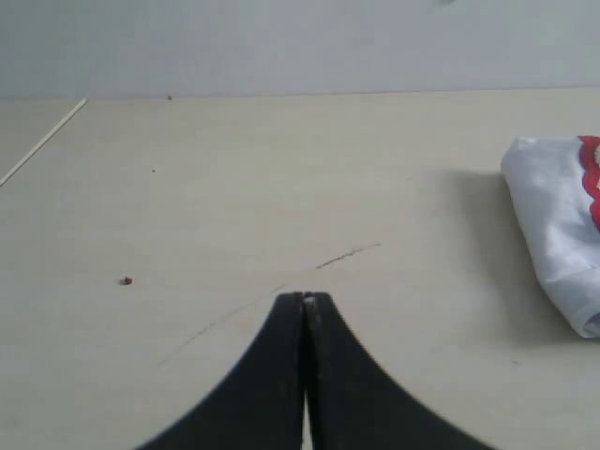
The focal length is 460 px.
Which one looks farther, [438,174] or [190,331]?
[438,174]

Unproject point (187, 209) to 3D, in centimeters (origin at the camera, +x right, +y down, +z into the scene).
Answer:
(-10.8, 0.5, 44.7)

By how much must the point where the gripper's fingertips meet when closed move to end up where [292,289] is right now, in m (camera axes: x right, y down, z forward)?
(-0.006, 0.034, 0.237)

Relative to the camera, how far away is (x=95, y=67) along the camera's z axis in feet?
2.133

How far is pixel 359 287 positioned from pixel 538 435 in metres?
0.144

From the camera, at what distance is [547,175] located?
38.8 centimetres

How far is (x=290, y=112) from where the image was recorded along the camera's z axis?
61.8 cm

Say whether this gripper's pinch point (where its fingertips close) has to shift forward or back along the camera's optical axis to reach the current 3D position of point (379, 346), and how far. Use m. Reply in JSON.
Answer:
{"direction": "forward", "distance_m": 0.191}

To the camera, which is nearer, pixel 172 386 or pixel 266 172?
pixel 172 386

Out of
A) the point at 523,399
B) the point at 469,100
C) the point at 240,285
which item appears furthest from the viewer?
the point at 469,100

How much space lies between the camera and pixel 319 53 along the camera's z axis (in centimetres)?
62.8

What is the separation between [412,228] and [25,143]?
48.2 centimetres

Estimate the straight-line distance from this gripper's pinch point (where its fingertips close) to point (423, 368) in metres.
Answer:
0.206

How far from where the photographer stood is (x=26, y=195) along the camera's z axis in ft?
1.586

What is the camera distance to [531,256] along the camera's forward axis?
371 mm

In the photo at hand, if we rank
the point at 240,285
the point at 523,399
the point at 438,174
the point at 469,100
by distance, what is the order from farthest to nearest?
the point at 469,100 → the point at 438,174 → the point at 240,285 → the point at 523,399

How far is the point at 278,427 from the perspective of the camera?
2.47 inches

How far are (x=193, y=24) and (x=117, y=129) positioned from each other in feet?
0.555

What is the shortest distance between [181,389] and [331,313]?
0.740 feet

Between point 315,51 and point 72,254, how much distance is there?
0.400 m

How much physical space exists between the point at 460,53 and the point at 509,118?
0.118 m

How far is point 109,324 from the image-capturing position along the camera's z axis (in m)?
0.337

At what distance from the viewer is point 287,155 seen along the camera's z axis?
52.5 centimetres

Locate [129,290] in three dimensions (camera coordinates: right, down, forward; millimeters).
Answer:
(-132, 67, 364)

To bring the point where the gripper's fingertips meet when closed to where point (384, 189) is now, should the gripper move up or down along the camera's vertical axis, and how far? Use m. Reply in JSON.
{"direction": "up", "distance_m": 0.046}

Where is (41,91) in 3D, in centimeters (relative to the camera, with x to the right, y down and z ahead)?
(-37.2, -16.3, 67.6)

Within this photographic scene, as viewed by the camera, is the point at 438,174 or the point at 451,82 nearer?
the point at 438,174
